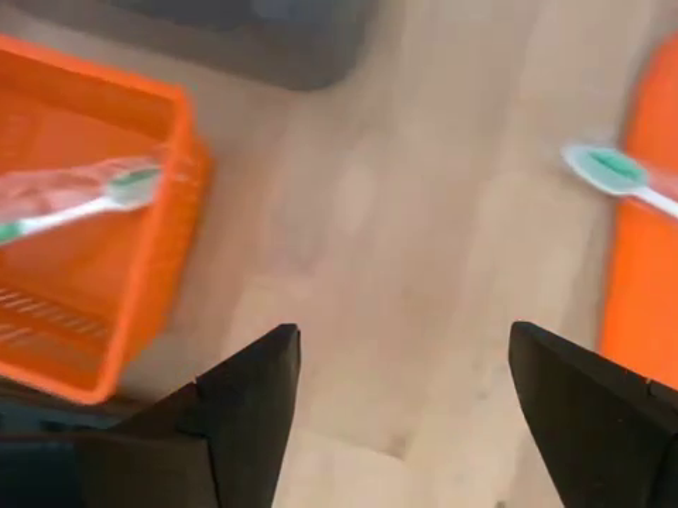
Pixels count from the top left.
Q1. Which of the wrapped green toothbrush at (26, 213) and the orange bin at (146, 305) is closer to the fingertips of the robot arm?
A1. The orange bin.

